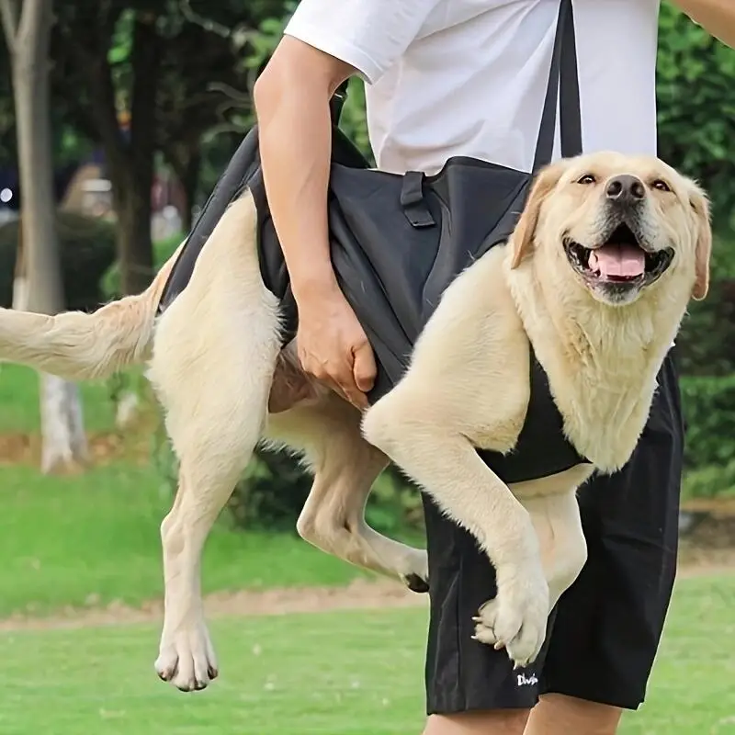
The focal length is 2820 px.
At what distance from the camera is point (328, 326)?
14.9 feet

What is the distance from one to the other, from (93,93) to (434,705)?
16.9m

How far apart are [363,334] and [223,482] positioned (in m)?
0.74

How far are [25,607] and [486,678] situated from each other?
31.3ft

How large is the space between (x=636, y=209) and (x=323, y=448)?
1603mm

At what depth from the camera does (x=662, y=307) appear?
436 cm

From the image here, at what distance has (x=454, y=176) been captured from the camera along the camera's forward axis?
4.42 m

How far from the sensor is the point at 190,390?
205 inches

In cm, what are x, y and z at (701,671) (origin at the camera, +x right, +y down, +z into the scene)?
(128, 117, 1084)

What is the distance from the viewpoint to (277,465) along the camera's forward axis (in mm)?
14594

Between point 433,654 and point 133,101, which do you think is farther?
point 133,101

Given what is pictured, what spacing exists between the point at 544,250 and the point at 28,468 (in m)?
14.6

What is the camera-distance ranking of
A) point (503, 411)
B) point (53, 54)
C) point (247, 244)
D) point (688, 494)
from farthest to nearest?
1. point (53, 54)
2. point (688, 494)
3. point (247, 244)
4. point (503, 411)

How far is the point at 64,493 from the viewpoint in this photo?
17.6 metres

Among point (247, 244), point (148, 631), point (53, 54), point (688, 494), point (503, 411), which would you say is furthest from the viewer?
point (53, 54)

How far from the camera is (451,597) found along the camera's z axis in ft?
15.3

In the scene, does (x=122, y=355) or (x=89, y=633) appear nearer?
(x=122, y=355)

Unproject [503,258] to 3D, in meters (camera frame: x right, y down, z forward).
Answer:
(0.21, -0.17, 4.46)

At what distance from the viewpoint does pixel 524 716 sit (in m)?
4.72

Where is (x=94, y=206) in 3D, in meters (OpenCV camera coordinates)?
(-3.84, -2.27, 39.72)

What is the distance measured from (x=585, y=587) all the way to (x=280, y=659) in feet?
20.8

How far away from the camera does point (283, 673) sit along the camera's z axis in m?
10.9
